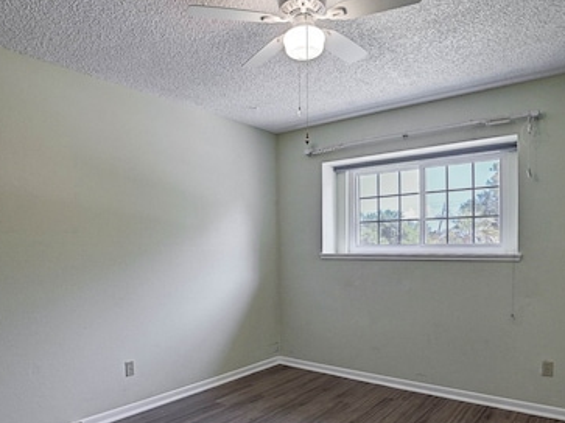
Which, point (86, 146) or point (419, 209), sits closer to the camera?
point (86, 146)

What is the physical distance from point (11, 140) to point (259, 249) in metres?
2.35

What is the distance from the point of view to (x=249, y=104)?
3.60 m

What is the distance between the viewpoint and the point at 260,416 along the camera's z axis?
2.90m

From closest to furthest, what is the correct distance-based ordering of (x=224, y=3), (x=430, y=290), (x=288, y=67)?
(x=224, y=3)
(x=288, y=67)
(x=430, y=290)

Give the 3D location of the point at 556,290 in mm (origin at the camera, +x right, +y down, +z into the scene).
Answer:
(1945, 575, 2915)

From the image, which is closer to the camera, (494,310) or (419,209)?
(494,310)

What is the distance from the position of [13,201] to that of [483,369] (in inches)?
139

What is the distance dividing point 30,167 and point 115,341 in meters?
1.31

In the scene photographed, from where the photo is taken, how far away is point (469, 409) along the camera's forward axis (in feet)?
9.84

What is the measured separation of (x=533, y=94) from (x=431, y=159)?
2.83 feet

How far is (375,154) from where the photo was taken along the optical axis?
3.87 metres

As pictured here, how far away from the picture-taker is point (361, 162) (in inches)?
160

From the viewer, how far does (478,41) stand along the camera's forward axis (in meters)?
2.57

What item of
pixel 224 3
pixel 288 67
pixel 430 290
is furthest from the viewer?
pixel 430 290

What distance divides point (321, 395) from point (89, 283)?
2.04m

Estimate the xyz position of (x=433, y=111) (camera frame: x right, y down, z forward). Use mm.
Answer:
(1251, -808, 3559)

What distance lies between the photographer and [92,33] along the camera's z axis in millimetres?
2414

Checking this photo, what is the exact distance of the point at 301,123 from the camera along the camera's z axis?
13.8 feet

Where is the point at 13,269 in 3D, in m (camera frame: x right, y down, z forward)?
(-1.64, 0.37, 2.45)

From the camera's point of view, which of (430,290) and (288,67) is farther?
(430,290)

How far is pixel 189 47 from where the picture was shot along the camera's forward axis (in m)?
2.58

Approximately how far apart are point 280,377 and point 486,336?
6.05 feet
